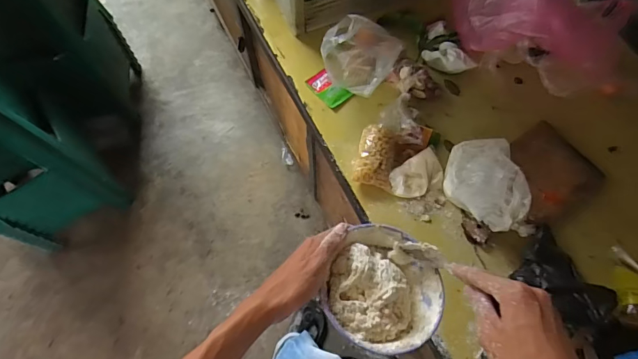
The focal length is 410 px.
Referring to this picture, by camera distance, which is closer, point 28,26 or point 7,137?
point 7,137

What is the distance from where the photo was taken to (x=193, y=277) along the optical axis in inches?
57.84

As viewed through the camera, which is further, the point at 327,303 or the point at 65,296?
the point at 65,296

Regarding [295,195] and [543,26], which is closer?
[543,26]

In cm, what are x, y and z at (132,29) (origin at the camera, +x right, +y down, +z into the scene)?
(-86.0, -69.3, 187.7)

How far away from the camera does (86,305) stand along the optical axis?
142.1cm

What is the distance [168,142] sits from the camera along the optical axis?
1684 mm

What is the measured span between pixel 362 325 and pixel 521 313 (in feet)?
0.538

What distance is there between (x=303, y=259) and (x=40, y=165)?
3.485 ft

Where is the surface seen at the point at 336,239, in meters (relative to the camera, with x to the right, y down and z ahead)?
(0.020, 0.069, 0.467)

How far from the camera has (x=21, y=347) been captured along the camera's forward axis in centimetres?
138.9

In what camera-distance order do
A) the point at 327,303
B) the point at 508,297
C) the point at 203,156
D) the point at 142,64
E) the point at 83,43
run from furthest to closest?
the point at 142,64
the point at 203,156
the point at 83,43
the point at 327,303
the point at 508,297

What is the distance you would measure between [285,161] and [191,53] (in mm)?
705

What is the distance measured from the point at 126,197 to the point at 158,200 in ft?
0.385

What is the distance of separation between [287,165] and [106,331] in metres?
0.865

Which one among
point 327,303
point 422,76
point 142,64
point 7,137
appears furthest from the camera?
point 142,64

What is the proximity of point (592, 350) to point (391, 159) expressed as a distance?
0.467 m

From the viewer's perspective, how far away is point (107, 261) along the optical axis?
4.858 ft

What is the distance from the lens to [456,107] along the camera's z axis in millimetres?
895

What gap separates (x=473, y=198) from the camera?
2.406 feet

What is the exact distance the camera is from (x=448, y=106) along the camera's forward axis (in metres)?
0.893

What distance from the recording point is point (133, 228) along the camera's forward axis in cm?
151.3

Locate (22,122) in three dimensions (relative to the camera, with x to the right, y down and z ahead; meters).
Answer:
(-0.769, -0.149, 1.055)
